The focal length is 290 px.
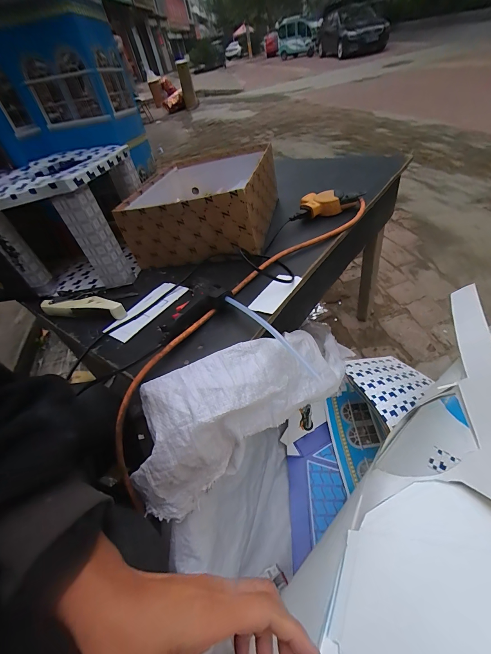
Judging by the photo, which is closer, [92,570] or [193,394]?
[92,570]

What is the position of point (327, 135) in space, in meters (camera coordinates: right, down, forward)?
(0.692, -1.613, 2.416)

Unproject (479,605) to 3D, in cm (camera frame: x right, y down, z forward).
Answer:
(22.3, 26.6, 27.4)

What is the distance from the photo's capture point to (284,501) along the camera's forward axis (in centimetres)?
64.8

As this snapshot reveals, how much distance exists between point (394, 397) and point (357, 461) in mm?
190

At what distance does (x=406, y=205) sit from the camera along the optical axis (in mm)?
1383

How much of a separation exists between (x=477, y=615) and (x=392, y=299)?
3.018 feet

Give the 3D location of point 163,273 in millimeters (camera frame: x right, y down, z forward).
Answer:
(-157, -102, 547)

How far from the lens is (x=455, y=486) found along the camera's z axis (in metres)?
0.36

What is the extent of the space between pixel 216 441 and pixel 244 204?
334 millimetres

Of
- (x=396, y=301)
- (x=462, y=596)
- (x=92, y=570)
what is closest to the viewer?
(x=92, y=570)

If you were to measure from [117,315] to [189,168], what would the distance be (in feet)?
1.43

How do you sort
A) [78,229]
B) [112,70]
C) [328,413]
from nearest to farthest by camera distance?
[78,229] → [112,70] → [328,413]

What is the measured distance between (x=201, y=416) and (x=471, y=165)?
2407mm

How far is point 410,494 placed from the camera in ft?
1.27

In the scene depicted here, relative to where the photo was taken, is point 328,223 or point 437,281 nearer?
point 328,223

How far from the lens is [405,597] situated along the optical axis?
31.0cm

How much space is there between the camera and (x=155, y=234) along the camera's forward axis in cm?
49.6

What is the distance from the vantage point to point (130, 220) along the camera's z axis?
1.574 feet

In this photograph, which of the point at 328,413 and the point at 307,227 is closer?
the point at 307,227

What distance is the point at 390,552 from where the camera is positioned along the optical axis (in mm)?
350

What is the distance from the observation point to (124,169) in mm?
536

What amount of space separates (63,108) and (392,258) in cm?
116.0
